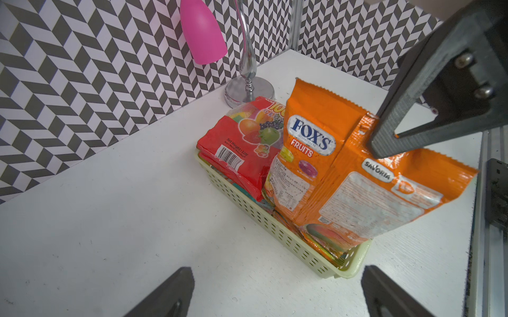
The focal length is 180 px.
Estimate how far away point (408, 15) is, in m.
0.536
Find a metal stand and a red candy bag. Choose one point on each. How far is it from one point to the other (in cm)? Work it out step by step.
Metal stand: at (246, 87), depth ≈ 52.4 cm
Red candy bag: at (240, 145), depth ≈ 28.4 cm
Offset in the image plane ≈ 19.1 cm
Depth offset = 52.4 - 28.4 = 24.0 cm
Straight-line distance = √(offset in the image plane² + depth offset²) = √(19.1² + 24.0²) = 30.7 cm
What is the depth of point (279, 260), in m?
0.291
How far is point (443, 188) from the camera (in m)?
0.117
